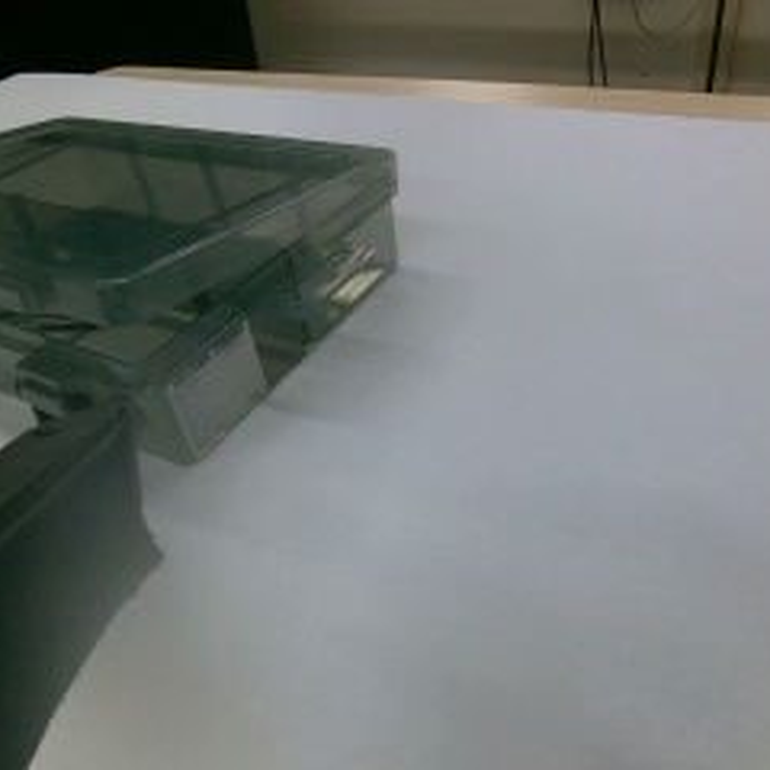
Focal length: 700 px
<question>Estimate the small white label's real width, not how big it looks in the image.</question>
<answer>Maybe 33mm.</answer>
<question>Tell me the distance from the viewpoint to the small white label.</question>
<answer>Maybe 206mm.</answer>
